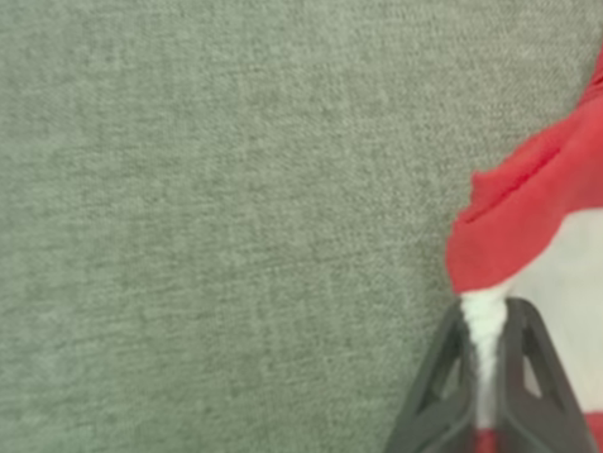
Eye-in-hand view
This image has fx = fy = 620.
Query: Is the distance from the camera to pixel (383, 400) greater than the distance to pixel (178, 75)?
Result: no
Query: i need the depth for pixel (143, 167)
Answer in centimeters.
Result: 13.0 centimetres
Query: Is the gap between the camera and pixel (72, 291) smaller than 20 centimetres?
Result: yes
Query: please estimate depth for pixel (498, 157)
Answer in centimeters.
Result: 12.4 centimetres
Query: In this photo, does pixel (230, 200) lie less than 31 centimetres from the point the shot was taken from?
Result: yes
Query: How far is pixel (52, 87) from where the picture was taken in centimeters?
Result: 14.0 centimetres
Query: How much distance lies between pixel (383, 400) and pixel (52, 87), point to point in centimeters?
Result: 8.9 centimetres
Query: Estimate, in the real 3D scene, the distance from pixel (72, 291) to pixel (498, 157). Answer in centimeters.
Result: 8.3 centimetres
